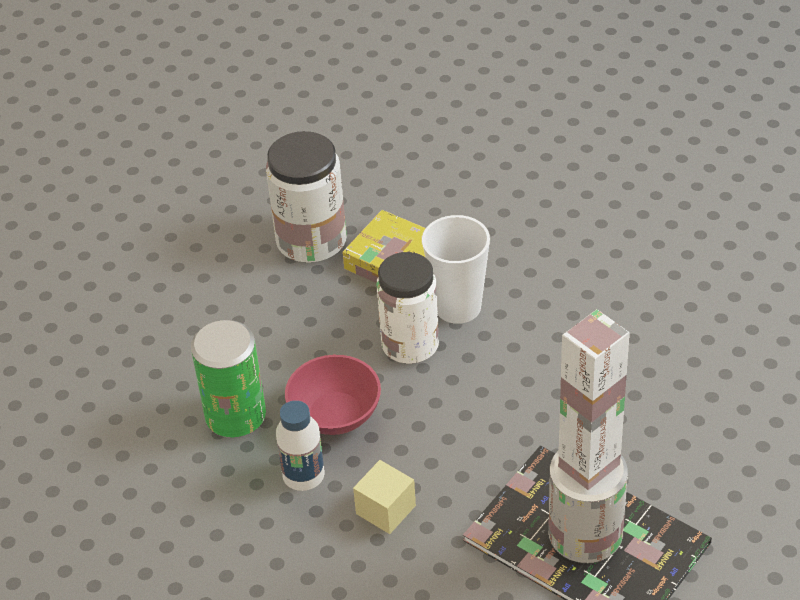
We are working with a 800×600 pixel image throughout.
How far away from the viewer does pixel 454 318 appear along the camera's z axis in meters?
1.971

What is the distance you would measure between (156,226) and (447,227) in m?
0.380

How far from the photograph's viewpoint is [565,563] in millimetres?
1739

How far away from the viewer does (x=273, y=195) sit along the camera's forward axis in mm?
1993

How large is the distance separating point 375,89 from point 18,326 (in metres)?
0.564

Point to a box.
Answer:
(592, 398)

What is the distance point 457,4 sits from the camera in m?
2.375

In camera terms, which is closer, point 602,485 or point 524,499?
point 602,485

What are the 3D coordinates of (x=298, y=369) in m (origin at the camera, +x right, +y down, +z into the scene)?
(-0.109, 0.075, 1.892)

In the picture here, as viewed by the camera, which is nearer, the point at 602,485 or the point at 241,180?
the point at 602,485

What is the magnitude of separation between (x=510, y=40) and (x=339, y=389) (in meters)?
0.634

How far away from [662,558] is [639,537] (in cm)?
3.3

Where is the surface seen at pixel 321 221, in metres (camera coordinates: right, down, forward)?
(-0.089, -0.089, 2.004)

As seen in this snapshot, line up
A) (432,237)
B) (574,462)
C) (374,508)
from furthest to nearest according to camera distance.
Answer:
(432,237)
(374,508)
(574,462)

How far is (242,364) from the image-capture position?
180.1 centimetres

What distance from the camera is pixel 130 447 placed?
73.96 inches

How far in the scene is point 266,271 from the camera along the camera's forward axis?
6.720ft

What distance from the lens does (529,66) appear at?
227.9cm
